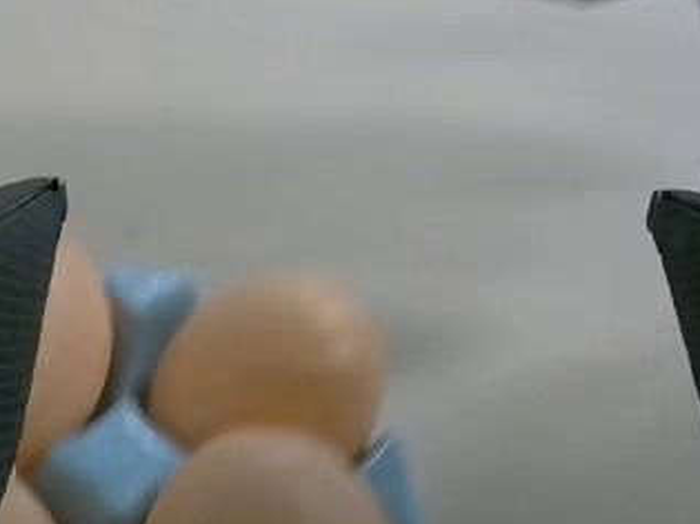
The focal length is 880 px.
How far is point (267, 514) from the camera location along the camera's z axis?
12.7cm

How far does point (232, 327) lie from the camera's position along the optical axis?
163 millimetres

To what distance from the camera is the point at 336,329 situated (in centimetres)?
16.5

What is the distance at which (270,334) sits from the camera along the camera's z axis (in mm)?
161

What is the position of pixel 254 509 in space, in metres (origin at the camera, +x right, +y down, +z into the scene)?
(-0.014, 0.035, 0.127)

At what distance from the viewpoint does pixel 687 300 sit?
10.0cm

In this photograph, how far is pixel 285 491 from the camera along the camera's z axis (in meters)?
0.13

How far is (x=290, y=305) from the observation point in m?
0.17

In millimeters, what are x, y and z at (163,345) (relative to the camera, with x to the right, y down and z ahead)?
(-37, 16, 174)

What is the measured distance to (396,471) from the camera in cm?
17.0

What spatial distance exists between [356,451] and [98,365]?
0.161 feet

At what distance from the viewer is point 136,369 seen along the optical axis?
0.17 meters

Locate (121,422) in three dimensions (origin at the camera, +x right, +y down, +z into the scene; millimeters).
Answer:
(-39, 27, 152)
